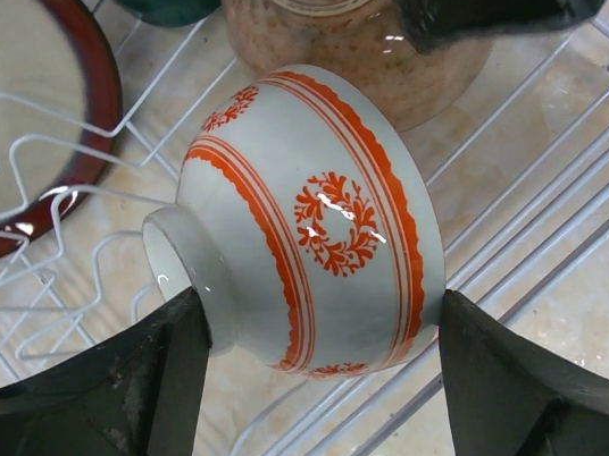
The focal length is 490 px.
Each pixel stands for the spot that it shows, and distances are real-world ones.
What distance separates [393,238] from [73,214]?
0.260 metres

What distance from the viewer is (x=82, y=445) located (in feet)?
0.219

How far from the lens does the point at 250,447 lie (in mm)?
284

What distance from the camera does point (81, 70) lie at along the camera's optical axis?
253 mm

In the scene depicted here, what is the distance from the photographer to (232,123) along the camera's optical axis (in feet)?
0.465

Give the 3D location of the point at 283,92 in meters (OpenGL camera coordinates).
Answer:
(-0.006, 0.038, -0.139)

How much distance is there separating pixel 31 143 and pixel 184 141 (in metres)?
0.080

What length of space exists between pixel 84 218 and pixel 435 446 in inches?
9.88

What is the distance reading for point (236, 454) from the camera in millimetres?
286

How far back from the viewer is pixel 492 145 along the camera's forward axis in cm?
24.5

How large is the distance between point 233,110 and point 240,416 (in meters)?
0.202

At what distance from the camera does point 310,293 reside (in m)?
0.128

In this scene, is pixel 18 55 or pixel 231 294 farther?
pixel 18 55

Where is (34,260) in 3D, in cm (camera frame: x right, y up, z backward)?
(-17.9, -2.2, -33.0)

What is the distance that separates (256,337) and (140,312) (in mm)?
191

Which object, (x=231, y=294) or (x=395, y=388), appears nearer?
(x=231, y=294)

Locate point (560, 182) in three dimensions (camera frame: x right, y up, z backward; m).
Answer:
(0.125, 0.022, -0.235)

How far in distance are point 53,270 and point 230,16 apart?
0.210 meters

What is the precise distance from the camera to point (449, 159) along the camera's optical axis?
250mm

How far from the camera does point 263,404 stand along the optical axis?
0.281 metres

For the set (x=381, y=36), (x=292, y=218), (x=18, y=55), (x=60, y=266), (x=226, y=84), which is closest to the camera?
(x=292, y=218)

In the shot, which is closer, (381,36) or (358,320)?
(358,320)

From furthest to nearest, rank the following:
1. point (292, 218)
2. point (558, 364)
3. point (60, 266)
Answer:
point (60, 266) → point (292, 218) → point (558, 364)
